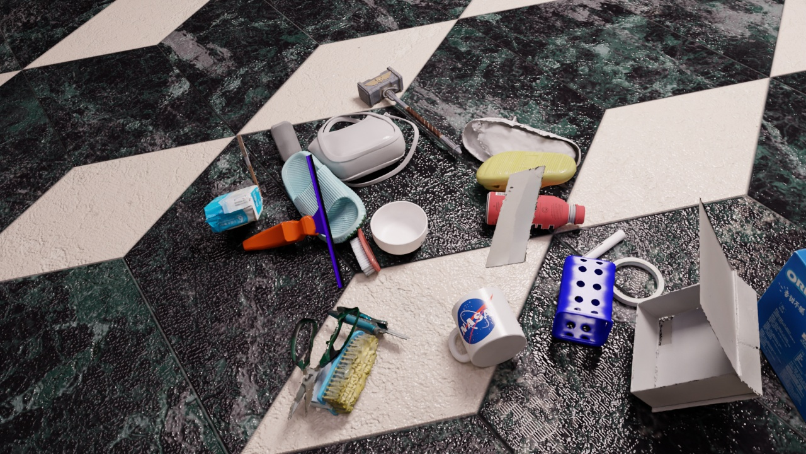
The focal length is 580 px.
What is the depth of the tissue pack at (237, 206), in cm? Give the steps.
Edge pixels: (205, 218), (262, 200)
True size across the line of sight ≈ 11.5 cm
Apparent size = √((262 − 205)² + (218 − 200)²) = 60 px
Depth = focal length × true size ÷ apparent size = 580 × 11.5 ÷ 60 = 111.2 cm
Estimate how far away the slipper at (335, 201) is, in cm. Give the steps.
Edge pixels: (284, 163), (356, 229)
True size across the line of sight ≈ 19.2 cm
Apparent size = √((356 − 284)² + (229 − 163)²) = 98 px
Depth = focal length × true size ÷ apparent size = 580 × 19.2 ÷ 98 = 113.6 cm
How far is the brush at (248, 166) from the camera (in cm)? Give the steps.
Edge pixels: (237, 134), (259, 190)
True size across the line of sight ≈ 12.0 cm
Apparent size = √((259 − 237)² + (190 − 134)²) = 60 px
Depth = focal length × true size ÷ apparent size = 580 × 12.0 ÷ 60 = 116.0 cm
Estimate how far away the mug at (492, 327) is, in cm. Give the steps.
Edge pixels: (486, 287), (486, 367)
True size across the line of sight ≈ 12.7 cm
Apparent size = 367 − 287 = 80 px
Depth = focal length × true size ÷ apparent size = 580 × 12.7 ÷ 80 = 92.1 cm
